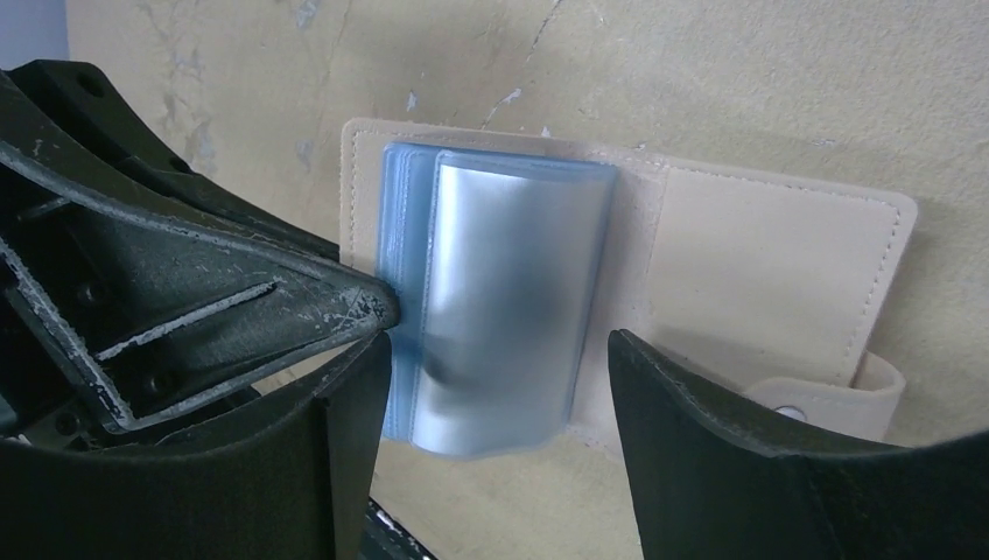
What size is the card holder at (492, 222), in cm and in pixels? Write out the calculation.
Physical size ~ 9.0 cm
Edge pixels: (470, 456), (500, 154)
Apparent size = sqrt((500 - 470)**2 + (456 - 154)**2) = 303 px
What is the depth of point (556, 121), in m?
0.19
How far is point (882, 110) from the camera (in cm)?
13.3
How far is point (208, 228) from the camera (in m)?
0.13
